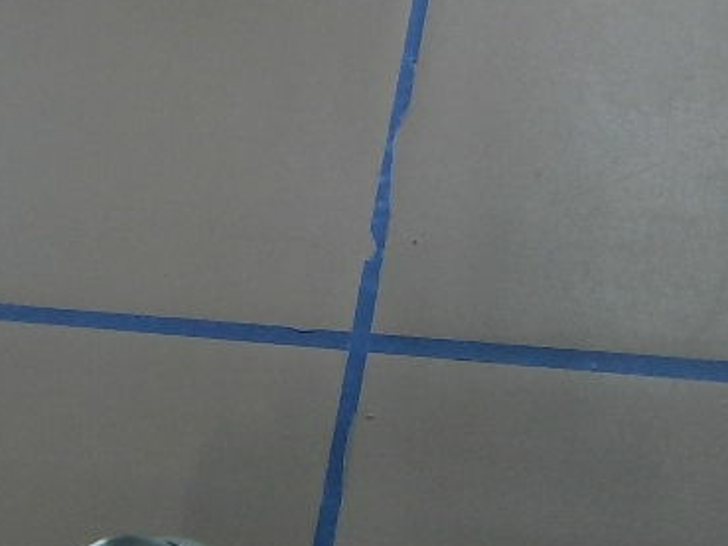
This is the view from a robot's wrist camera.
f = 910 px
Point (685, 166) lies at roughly 47 cm from the camera.
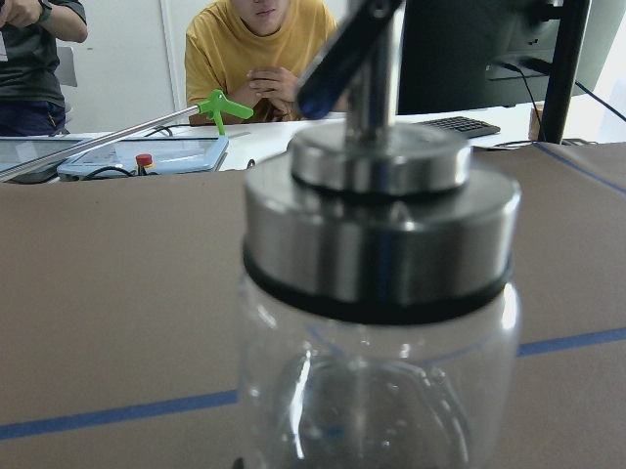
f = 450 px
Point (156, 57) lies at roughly 225 cm from the camera.
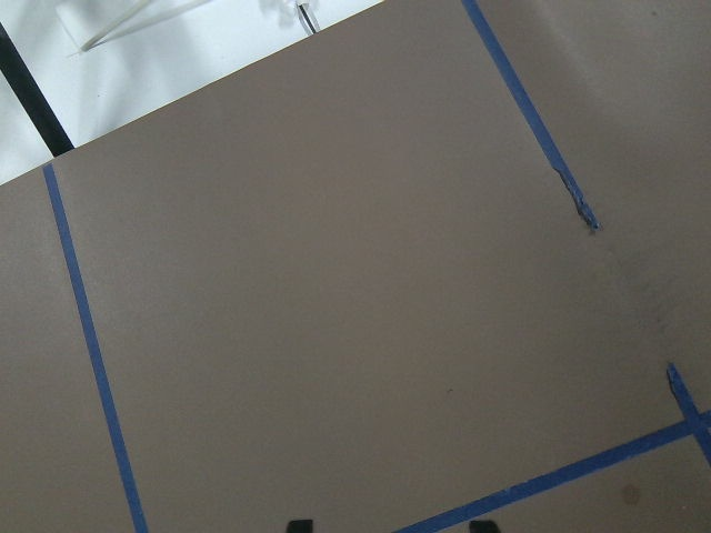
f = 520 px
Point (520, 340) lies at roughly 37 cm from the camera.
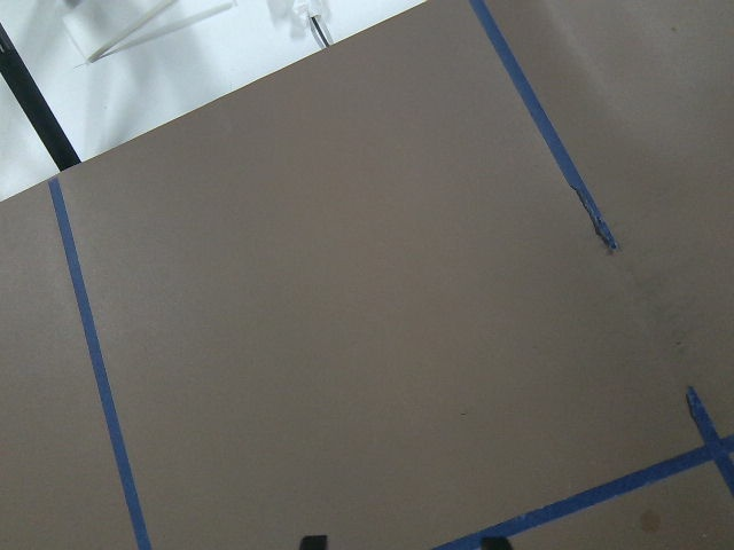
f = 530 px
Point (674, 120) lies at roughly 39 cm from the camera.
